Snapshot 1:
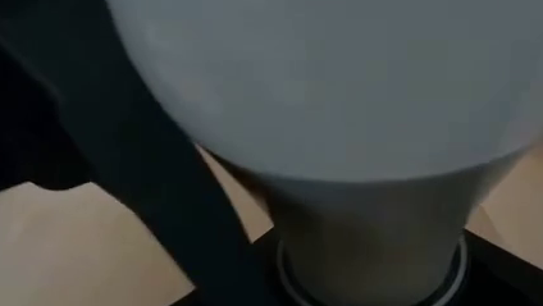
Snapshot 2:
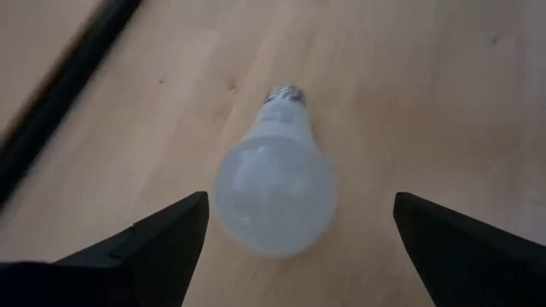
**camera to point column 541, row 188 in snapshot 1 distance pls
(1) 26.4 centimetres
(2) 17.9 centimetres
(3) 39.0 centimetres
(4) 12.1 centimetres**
2

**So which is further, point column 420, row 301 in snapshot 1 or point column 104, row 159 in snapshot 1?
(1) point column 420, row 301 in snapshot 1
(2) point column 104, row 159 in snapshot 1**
1

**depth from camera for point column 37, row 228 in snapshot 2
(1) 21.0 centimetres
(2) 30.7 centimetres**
1

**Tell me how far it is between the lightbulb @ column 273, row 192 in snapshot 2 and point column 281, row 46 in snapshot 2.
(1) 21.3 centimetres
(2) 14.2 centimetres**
2

